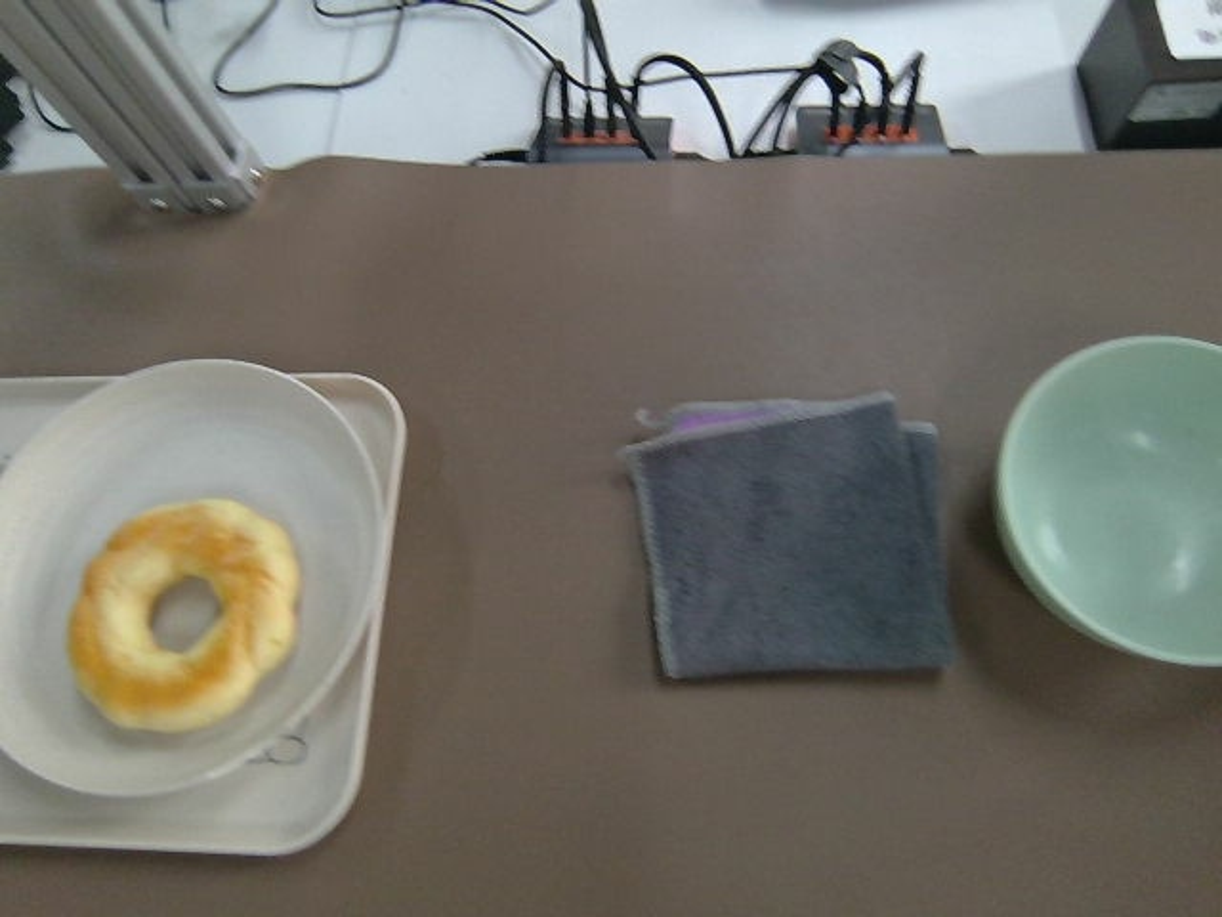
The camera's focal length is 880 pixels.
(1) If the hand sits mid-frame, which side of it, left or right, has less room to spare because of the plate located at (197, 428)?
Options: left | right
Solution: left
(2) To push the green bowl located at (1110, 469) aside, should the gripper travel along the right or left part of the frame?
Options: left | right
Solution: right
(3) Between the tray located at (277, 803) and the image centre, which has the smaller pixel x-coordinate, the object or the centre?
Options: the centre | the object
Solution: the object
